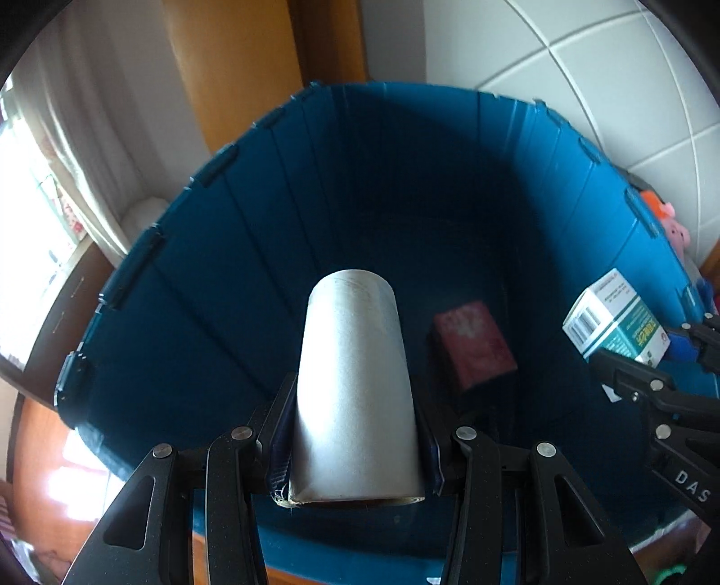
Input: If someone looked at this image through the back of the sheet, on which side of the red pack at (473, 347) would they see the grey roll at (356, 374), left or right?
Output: right
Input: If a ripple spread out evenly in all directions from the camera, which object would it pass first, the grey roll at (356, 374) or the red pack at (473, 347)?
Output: the grey roll
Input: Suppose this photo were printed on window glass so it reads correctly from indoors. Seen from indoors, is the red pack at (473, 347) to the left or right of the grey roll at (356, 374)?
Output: right
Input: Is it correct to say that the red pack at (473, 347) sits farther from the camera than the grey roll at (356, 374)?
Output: yes
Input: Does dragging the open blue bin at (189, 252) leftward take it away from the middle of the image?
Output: yes
